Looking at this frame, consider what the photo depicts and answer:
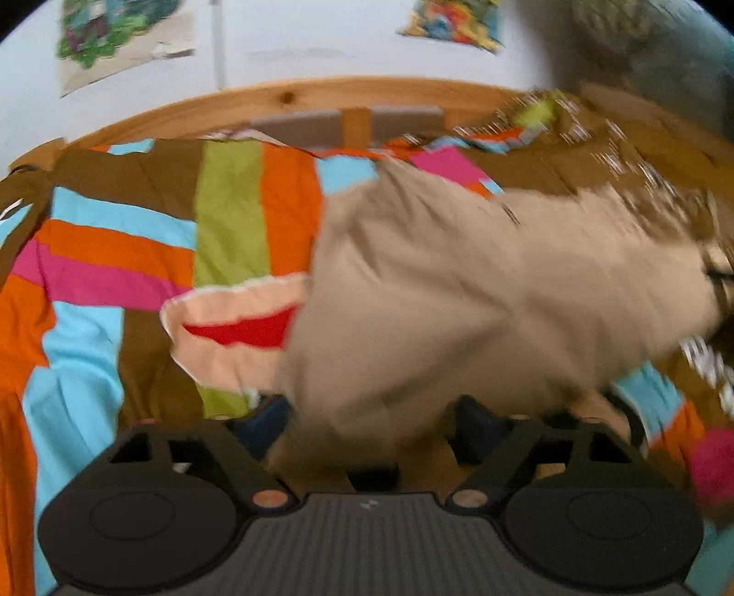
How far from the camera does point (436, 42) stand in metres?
0.473

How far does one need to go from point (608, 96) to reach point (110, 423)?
93.7cm

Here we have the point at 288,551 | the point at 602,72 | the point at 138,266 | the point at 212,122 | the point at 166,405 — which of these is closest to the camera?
the point at 288,551

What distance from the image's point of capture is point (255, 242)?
32.0cm

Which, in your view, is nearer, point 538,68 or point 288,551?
point 288,551

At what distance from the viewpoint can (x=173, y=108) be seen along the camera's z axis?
359 mm

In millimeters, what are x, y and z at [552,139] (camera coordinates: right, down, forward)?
(304, -302, 460)

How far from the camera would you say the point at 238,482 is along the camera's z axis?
0.064m

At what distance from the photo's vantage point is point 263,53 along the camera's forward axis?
407 mm

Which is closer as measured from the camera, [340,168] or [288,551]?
[288,551]

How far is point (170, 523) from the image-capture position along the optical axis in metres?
0.045

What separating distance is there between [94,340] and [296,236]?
0.227 m

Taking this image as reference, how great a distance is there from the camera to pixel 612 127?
40.9 centimetres

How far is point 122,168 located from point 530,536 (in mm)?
400

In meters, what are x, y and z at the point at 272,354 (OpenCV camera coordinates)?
(-0.073, 0.026, 0.244)

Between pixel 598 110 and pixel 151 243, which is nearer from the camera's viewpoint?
pixel 151 243

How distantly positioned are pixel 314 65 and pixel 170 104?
242 mm

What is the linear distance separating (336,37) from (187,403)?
1.896 feet

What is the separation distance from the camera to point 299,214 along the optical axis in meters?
0.373

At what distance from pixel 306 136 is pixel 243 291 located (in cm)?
31.4

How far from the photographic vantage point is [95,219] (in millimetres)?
215

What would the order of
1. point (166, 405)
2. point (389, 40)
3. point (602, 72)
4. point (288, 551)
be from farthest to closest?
point (602, 72)
point (389, 40)
point (166, 405)
point (288, 551)

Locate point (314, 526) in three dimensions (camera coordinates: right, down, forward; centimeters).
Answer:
(-1.0, 3.6, 5.2)
